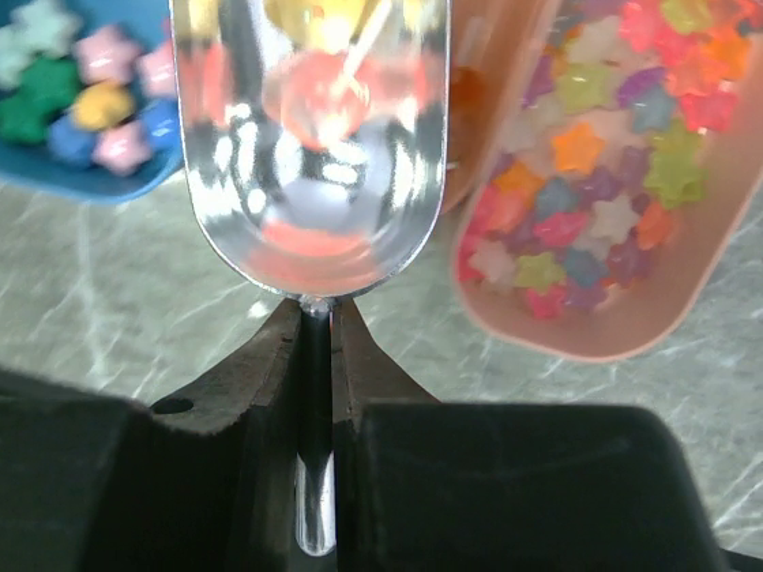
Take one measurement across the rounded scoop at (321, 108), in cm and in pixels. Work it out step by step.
True size ≈ 5.7 cm
Edge pixels: (181, 108), (444, 108)
Apparent size = 444 − 181 = 263 px
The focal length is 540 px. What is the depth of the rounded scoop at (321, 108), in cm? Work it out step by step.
Distance from the camera = focal length × true size ÷ apparent size = 540 × 5.7 ÷ 263 = 11.7 cm
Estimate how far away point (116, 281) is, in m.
0.265
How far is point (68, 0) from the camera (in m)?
0.218
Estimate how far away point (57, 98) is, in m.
0.217
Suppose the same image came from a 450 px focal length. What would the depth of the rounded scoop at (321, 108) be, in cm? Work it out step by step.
Distance from the camera = focal length × true size ÷ apparent size = 450 × 5.7 ÷ 263 = 9.8 cm
